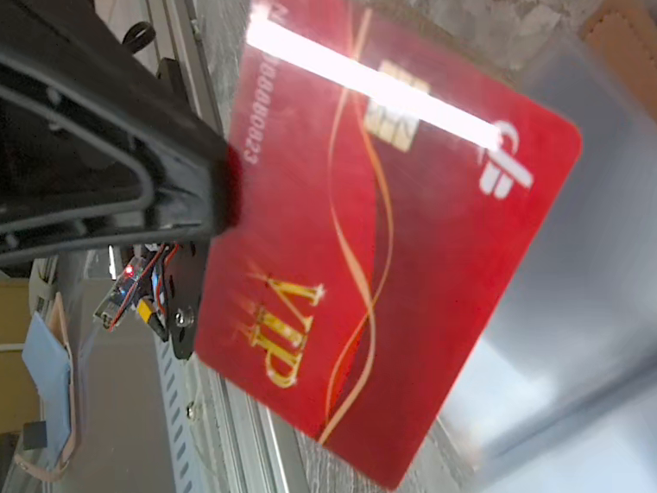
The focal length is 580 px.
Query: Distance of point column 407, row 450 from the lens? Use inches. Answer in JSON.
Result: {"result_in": 4.4}
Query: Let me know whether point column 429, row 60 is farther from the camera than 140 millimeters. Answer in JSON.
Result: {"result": false}
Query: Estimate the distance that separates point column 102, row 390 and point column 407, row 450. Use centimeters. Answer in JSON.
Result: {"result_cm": 52.1}
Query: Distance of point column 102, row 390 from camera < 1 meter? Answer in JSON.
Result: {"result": true}
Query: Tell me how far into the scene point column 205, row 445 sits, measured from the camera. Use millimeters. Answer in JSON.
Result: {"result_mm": 354}
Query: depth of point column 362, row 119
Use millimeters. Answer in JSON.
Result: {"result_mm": 91}
